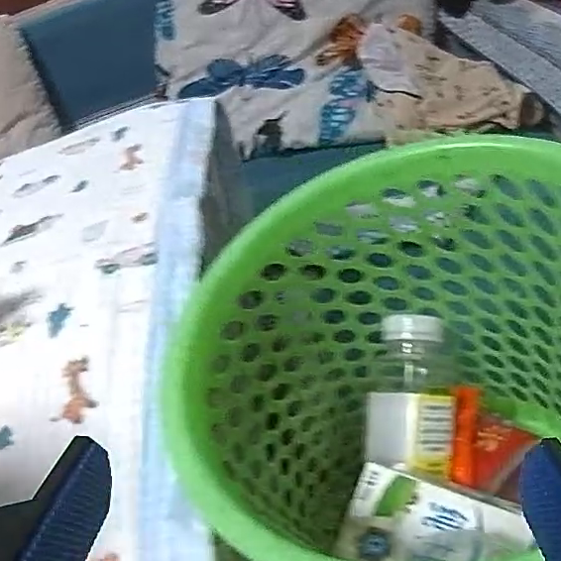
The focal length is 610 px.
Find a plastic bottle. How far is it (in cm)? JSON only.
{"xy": [406, 410], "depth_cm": 39.6}
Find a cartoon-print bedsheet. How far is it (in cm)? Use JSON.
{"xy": [54, 245], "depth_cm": 46.0}
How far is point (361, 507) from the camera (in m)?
0.33
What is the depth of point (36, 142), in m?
1.19
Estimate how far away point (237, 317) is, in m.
0.34
